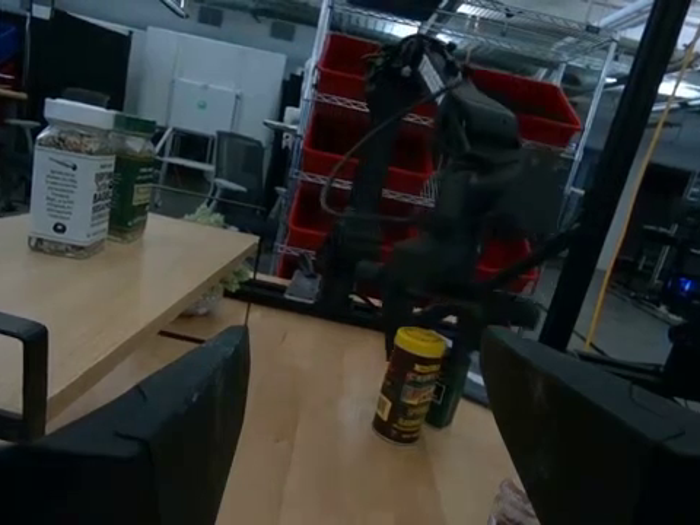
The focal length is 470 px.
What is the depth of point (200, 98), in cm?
445.4
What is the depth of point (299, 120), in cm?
221.7
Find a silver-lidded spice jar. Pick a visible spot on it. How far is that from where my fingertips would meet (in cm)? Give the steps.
Where the fingertips would meet: at (371, 350), depth ≈ 11.0 cm
Silver-lidded spice jar: at (72, 166), depth ≈ 31.9 cm
Forward = object depth − fingertip depth = 31.9 − 11.0 = 20.9 cm
Right of the fingertips ≈ -18.4 cm
Down from the fingertips ≈ -8.8 cm
Total distance = √(forward² + right² + down²) = √(20.9² + (-18.4)² + (-8.8)²) = 29.2 cm
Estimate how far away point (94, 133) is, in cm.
32.5
